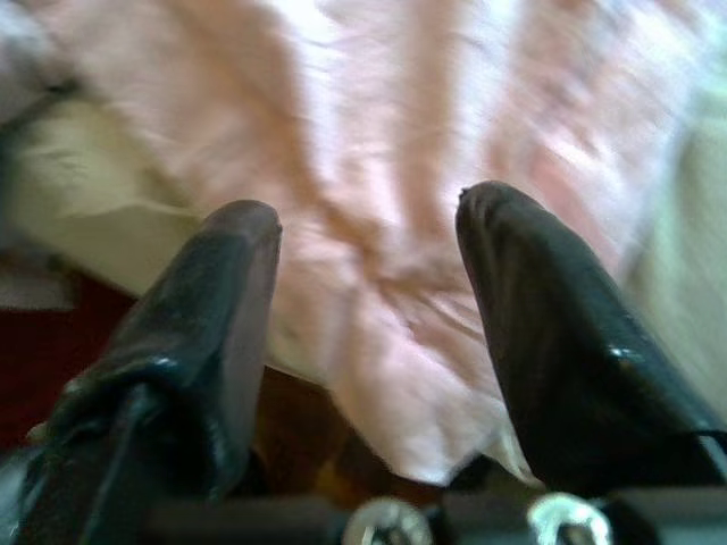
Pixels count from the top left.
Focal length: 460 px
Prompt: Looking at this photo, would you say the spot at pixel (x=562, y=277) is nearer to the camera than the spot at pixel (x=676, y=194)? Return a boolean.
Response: true

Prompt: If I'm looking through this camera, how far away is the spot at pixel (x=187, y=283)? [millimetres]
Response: 63 millimetres

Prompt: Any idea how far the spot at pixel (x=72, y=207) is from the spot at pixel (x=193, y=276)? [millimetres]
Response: 175 millimetres

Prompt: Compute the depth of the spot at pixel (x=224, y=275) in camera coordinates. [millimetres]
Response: 65 millimetres

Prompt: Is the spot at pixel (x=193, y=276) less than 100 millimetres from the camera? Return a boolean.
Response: true

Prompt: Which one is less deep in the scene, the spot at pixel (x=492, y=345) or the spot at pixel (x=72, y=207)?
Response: the spot at pixel (x=492, y=345)

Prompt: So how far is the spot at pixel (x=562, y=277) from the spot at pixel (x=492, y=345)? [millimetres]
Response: 24 millimetres

